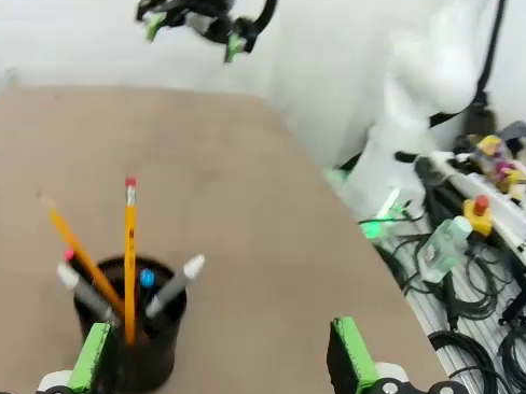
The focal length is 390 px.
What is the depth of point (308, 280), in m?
0.44
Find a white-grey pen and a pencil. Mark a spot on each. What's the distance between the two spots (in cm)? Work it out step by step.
White-grey pen: at (191, 270), depth ≈ 27.5 cm
Pencil: at (128, 313), depth ≈ 24.6 cm
Difference across the image ≈ 4.7 cm
Depth difference = 27.5 - 24.6 = 2.9 cm
Distance = sqrt(difference across the image^2 + depth difference^2) = sqrt(4.7^2 + 2.9^2) = 5.5 cm
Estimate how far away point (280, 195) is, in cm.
56.2
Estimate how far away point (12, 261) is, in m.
0.39
